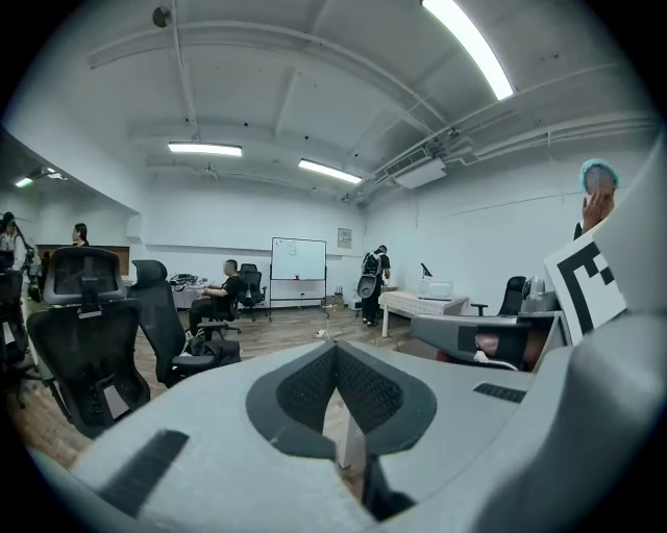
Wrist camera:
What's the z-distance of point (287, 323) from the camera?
~2.89 m
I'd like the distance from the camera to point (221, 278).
~3.05 m
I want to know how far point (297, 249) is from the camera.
~3.38 m
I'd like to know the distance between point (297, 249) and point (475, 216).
~3.44 m
